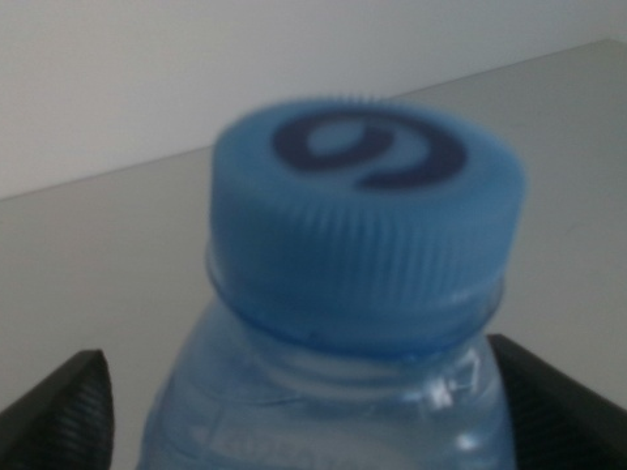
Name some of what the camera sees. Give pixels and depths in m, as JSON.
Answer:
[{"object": "cap", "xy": [365, 208], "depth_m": 0.354}]

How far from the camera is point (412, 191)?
376 millimetres

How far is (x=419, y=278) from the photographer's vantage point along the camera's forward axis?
314 millimetres

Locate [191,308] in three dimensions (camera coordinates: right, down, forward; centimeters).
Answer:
(-5.7, 3.4, 27.2)

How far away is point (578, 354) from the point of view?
0.877 feet

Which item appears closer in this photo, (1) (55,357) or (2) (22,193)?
(1) (55,357)

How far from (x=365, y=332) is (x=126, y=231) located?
0.139 meters

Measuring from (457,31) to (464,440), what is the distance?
1.173 ft

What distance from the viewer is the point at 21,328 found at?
253mm

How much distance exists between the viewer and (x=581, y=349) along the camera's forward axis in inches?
10.63

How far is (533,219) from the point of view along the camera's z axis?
35.8 cm

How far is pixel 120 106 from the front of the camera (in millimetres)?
350

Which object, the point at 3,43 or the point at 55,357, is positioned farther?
the point at 3,43

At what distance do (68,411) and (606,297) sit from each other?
10.97 inches

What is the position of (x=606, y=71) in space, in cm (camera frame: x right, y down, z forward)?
(28.4, -15.9, 59.4)

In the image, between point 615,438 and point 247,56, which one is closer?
point 615,438

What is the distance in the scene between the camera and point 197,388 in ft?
0.782

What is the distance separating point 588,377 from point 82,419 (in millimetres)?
221
